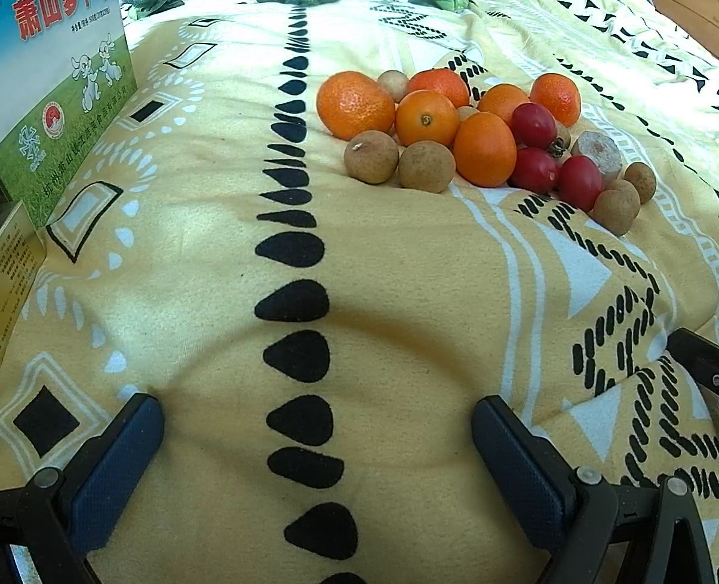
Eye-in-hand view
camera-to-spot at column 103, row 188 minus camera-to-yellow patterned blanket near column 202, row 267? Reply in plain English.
About 2.0 cm further away.
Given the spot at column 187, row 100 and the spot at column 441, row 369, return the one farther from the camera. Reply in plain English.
The spot at column 187, row 100 is more distant.
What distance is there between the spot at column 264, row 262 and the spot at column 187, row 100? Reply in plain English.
That's roughly 15.2 cm.
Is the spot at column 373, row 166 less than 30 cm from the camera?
yes
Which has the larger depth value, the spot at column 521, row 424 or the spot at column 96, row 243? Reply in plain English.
Farther: the spot at column 96, row 243
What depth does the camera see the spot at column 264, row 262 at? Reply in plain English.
Maybe 10.5 cm.
